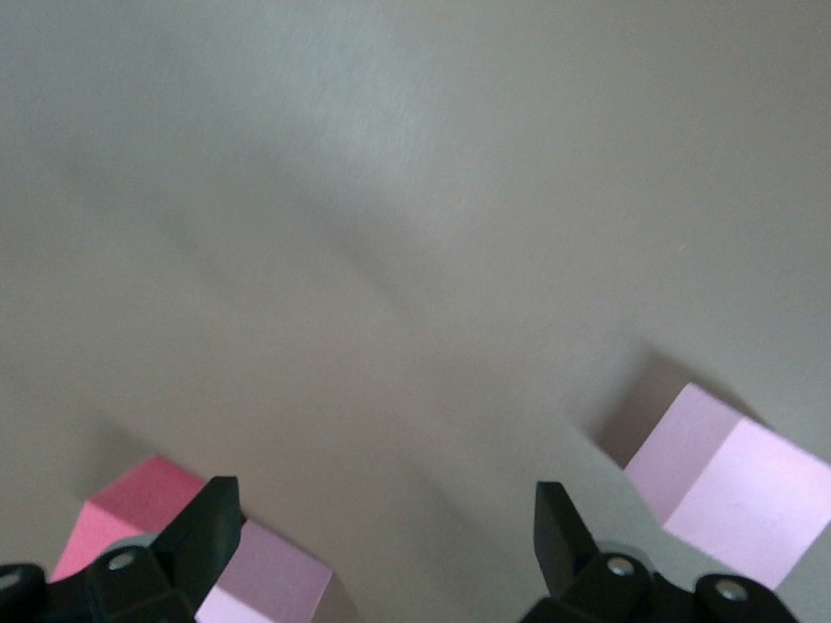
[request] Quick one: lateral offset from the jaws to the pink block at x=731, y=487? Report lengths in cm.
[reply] From here, 15.1cm to the right.
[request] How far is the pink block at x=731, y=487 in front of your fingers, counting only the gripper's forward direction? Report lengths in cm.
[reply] 6.0cm or so.
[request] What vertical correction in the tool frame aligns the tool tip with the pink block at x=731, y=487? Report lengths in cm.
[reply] Move the gripper 2.0cm down.
